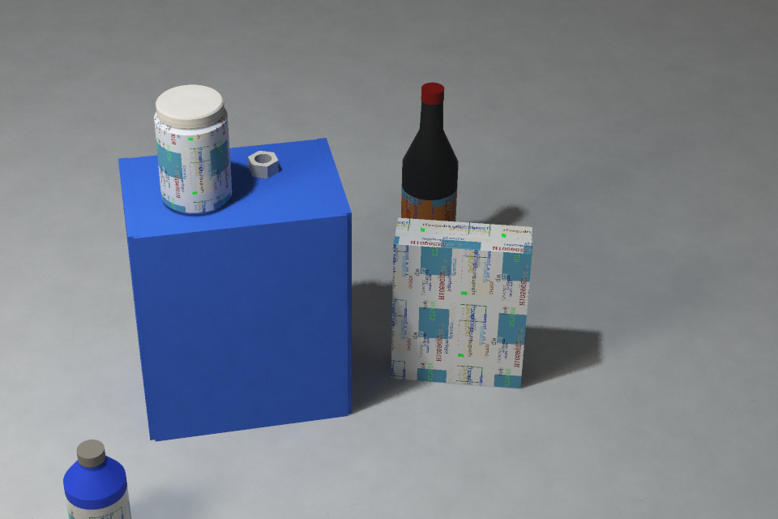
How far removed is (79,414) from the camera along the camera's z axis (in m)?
1.878

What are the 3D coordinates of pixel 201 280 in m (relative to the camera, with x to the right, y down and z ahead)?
(-0.215, 0.025, 1.712)

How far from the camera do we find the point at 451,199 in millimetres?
2026

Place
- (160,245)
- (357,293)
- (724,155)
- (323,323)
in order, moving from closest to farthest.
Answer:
(160,245), (323,323), (357,293), (724,155)

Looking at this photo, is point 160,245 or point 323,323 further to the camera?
point 323,323

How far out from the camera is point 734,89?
2.565m

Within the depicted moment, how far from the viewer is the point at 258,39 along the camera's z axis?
8.825 feet

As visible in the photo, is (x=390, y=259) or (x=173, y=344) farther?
(x=390, y=259)

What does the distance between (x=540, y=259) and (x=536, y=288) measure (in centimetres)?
7.1

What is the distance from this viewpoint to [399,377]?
1938mm

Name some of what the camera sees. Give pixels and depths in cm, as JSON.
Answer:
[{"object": "nut", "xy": [263, 165], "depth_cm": 175.3}, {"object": "box", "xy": [459, 302], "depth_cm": 185.6}]

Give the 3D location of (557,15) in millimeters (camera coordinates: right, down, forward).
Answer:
(313, -455, 2782)

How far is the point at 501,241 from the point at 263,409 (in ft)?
1.179

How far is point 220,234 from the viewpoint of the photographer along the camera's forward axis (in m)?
1.680

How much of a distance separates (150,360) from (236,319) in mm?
114

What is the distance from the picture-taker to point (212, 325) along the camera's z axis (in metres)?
1.754

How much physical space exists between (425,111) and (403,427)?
0.415m

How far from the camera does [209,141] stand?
1.643 metres
